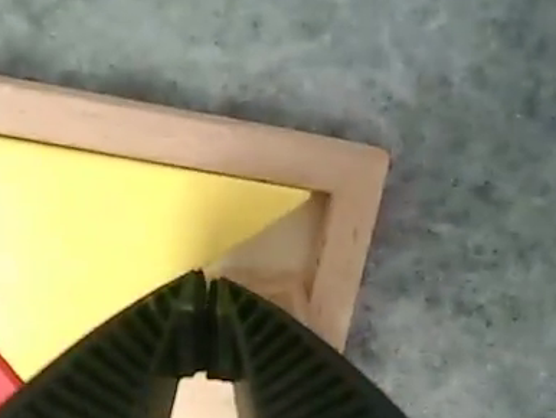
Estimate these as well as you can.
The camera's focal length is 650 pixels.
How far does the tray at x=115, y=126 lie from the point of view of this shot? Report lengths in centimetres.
12.2 cm
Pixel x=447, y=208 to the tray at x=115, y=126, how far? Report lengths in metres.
0.069 m
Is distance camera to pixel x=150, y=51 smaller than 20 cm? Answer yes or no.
Yes
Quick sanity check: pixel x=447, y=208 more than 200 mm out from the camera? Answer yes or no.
No
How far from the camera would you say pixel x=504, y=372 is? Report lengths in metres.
0.146 m
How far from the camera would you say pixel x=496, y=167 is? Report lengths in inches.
5.3 in
